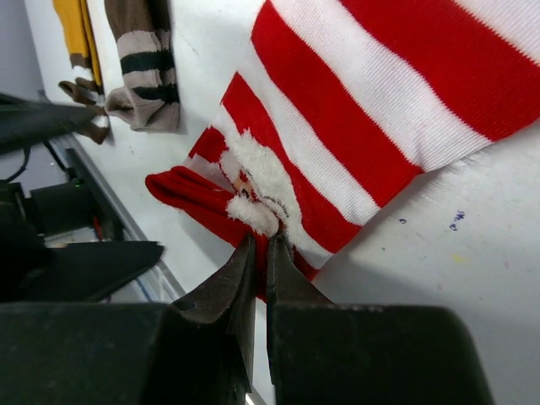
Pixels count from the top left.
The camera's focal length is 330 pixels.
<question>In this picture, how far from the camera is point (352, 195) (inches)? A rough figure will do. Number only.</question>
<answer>4</answer>
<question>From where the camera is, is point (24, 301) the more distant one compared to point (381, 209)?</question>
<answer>Yes</answer>
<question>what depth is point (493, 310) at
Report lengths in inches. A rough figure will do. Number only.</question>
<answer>3</answer>
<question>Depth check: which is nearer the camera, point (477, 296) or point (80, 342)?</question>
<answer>point (80, 342)</answer>
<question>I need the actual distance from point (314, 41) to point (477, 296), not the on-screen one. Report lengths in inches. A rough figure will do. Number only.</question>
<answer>3</answer>
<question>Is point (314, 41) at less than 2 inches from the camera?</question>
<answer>No</answer>
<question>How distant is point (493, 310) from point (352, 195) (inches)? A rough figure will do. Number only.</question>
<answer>2</answer>
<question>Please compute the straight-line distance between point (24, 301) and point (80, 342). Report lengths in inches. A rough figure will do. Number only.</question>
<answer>7</answer>
